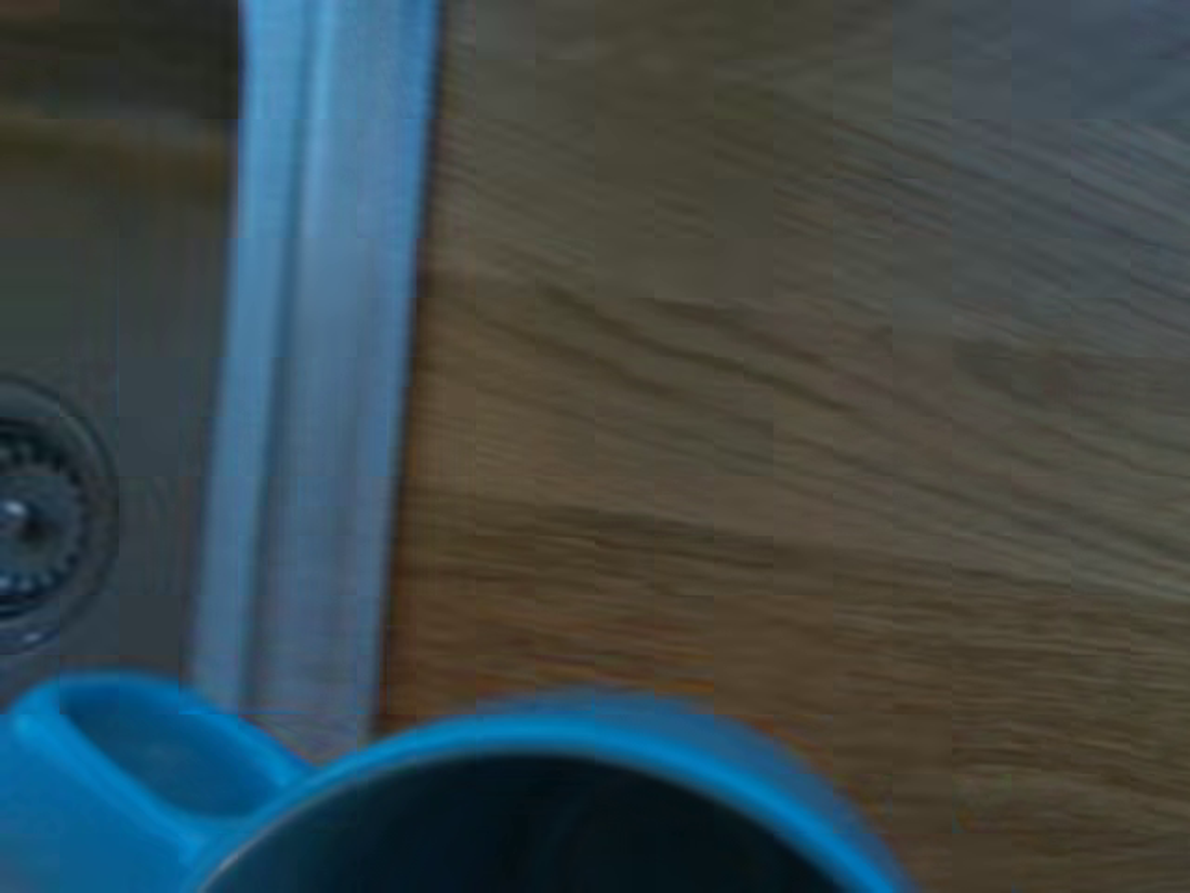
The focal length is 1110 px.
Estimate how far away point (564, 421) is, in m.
0.25
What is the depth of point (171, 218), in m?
0.26
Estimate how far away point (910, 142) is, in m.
0.25
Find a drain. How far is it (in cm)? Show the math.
Position in the image: (60, 525)
Edge pixels: (58, 400), (58, 629)
Apparent size = 629 - 400 = 229 px
Actual size ~ 5.3 cm
Depth = focal length * actual size / apparent size = 1110 * 5.3 / 229 = 25.7 cm
